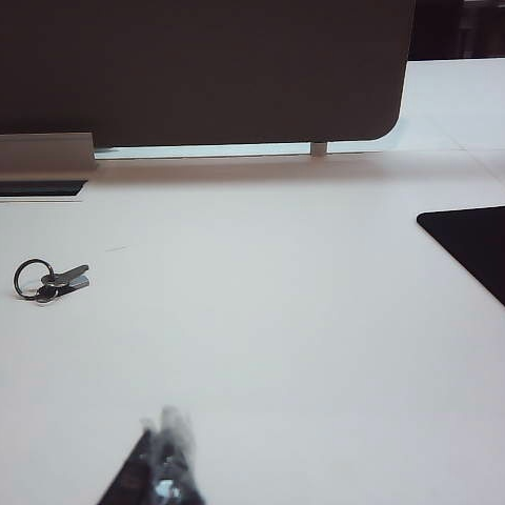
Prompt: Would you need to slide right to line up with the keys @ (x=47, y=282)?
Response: no

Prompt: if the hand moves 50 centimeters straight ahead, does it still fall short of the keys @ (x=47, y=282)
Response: no

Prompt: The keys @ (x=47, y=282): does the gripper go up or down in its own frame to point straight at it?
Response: down

